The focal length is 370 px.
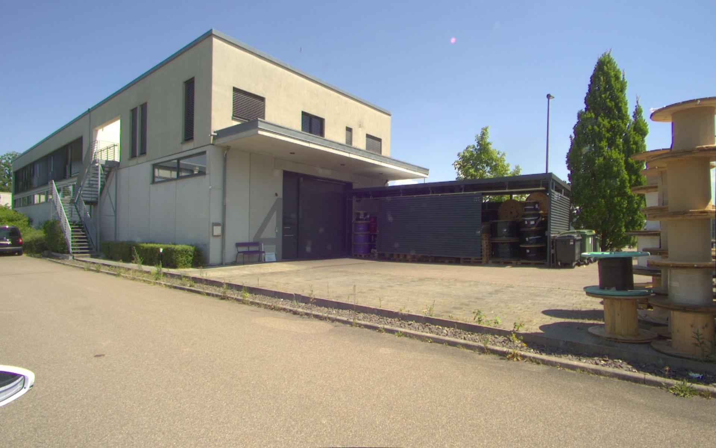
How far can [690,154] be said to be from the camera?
13.5 feet

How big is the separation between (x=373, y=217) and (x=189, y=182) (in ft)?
33.4

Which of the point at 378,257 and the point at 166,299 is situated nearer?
the point at 166,299

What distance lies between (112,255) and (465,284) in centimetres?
1754

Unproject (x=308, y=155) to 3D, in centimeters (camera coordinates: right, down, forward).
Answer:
(-221, -324, 1629)

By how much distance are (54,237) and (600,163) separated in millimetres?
29687

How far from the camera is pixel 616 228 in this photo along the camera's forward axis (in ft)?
53.7

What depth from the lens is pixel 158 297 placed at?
9022 millimetres

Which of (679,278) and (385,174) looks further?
(385,174)

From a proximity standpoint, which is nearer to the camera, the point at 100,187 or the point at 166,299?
the point at 166,299

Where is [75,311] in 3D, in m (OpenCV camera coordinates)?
(-5.65, 1.54, 7.30)

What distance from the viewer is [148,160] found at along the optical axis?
18775 millimetres

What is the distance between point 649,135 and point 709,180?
1588 cm

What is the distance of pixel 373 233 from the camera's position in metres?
21.6

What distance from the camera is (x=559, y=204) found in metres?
15.0

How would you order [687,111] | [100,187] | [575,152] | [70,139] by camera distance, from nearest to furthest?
[687,111]
[575,152]
[100,187]
[70,139]

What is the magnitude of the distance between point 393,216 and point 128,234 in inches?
583

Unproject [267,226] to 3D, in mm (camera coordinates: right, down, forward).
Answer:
(-4185, -190, 16870)

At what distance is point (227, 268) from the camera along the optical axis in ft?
45.7

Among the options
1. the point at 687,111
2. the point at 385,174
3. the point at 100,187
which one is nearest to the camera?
the point at 687,111

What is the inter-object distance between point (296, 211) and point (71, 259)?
11811 mm

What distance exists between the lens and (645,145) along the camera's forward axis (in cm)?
1658

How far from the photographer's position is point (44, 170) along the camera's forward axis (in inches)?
1371
